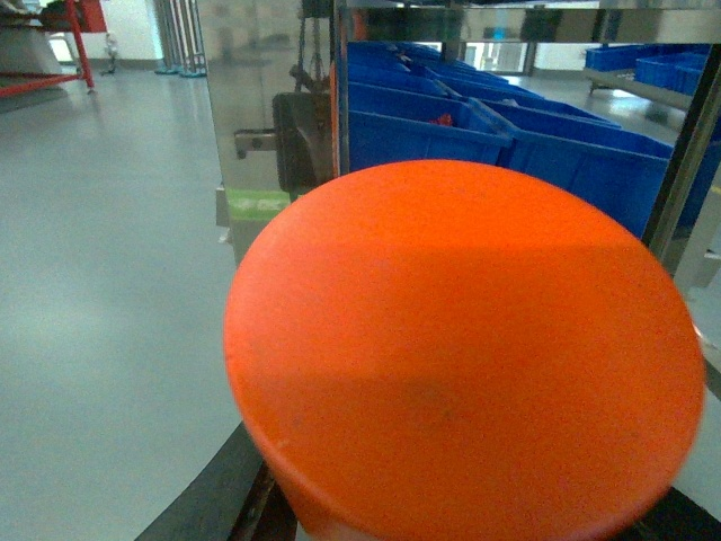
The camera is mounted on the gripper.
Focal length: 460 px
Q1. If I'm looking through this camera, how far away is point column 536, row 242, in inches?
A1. Maybe 3.1 in.

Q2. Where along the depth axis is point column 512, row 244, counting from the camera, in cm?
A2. I'd say 7.8 cm.

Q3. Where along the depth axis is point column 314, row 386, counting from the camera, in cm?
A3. Around 6.4 cm.

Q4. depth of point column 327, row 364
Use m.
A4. Around 0.066 m.

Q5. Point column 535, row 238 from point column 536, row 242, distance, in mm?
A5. About 1 mm apart.

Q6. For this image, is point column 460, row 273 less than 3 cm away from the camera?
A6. No

